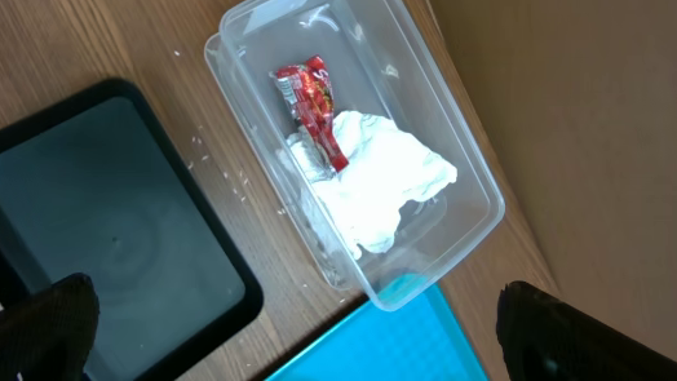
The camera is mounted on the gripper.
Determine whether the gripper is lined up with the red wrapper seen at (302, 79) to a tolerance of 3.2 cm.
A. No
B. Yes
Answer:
A
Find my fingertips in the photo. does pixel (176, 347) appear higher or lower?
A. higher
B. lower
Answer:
B
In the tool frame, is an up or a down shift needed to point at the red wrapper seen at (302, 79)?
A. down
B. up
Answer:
A
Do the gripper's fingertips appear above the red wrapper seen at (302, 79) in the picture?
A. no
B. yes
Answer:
A
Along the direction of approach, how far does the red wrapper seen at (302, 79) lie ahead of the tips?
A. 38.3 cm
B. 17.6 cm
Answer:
A
